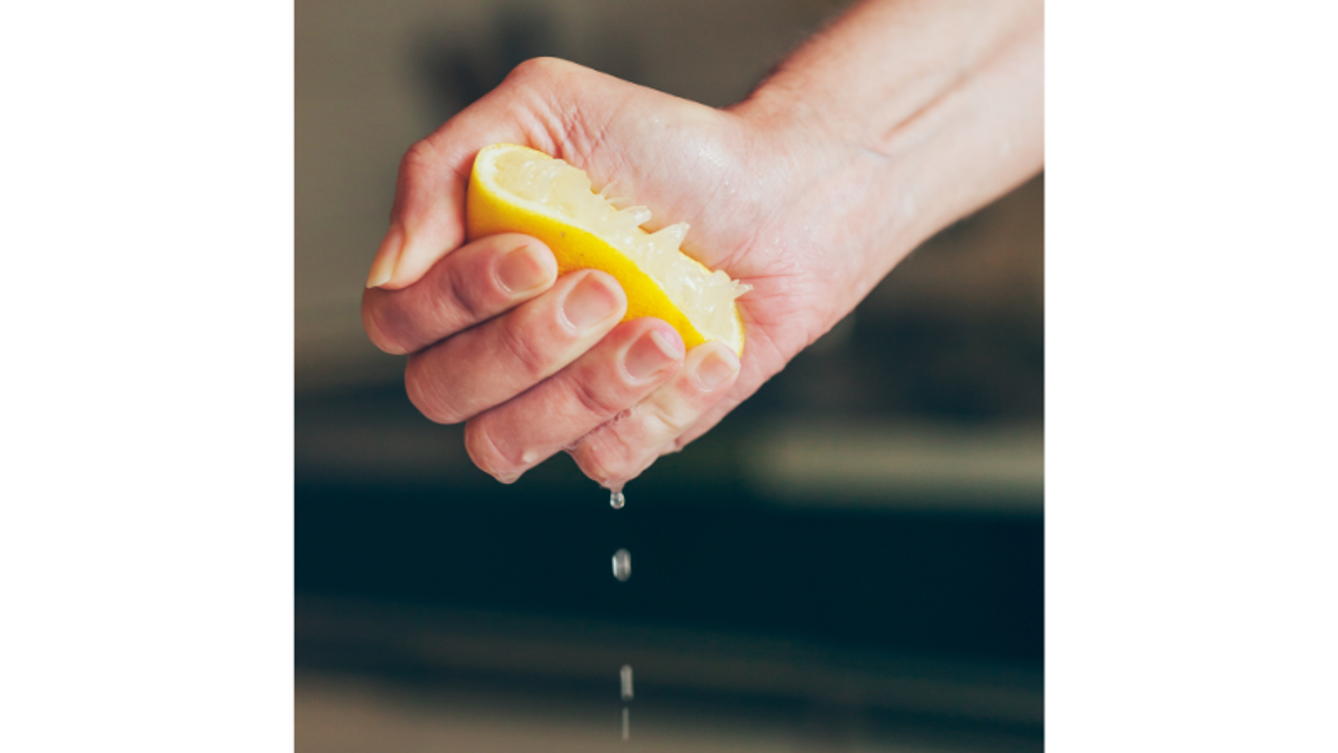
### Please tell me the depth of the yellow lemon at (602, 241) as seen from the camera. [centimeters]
Around 24.3 cm.

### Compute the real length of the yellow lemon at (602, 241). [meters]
Around 0.070 m.

